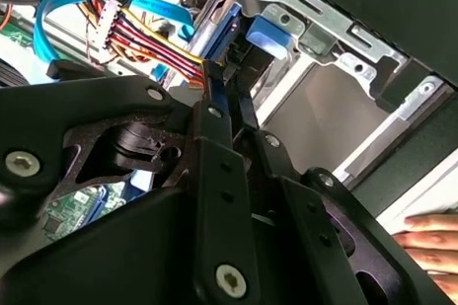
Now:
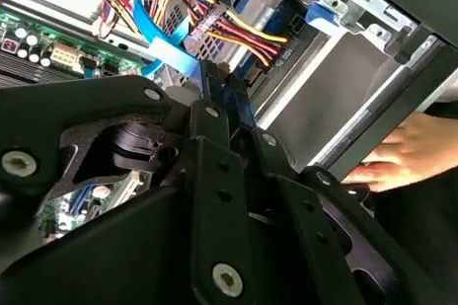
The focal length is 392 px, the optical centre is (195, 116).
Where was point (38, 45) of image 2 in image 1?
hidden
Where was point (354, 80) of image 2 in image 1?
[352, 137]
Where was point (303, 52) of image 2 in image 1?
[255, 84]
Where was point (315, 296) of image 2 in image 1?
on the gripper
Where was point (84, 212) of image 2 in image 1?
hidden
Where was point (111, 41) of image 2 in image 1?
[119, 73]
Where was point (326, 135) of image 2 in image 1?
hidden
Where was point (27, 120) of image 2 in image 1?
on the gripper
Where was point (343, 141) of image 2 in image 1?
hidden
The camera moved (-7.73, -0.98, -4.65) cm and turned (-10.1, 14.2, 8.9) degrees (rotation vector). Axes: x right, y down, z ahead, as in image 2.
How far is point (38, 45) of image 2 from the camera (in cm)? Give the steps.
Match in image 1: hidden, so can't triangulate
Estimated depth ≈ 31.7 cm
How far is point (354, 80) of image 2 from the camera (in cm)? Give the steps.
Match in image 1: (352, 137)
Lens distortion: small
Without the rotation = (352, 137) rotated by (10.1, -14.2, -8.9) degrees = (245, 52)
Shift in x = 245 - 354 = -109 px
Pixels from centre = 245 - 195 = 50 px
Depth = (focal length · move right - pixels from centre · move ahead) / shift = (392 · (-7.73) - 50 · (-4.65)) / (-109) = (-3030.16 - (-232.5)) / (-109) = -2797.66 / (-109) = 25.7 cm
